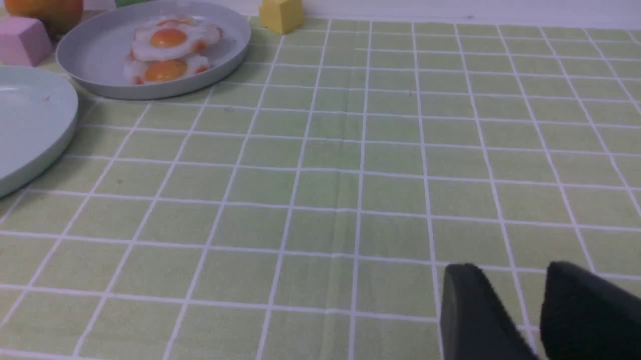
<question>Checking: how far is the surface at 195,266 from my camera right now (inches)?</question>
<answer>11.1 in</answer>
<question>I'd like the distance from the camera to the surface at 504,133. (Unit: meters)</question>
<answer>0.383 m</answer>
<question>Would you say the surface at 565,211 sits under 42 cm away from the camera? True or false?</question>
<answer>true</answer>
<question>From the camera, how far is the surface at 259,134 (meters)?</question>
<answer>0.381 m</answer>
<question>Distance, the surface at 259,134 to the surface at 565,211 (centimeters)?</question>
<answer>24.0 cm</answer>
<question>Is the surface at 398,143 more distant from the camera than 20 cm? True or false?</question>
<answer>true</answer>
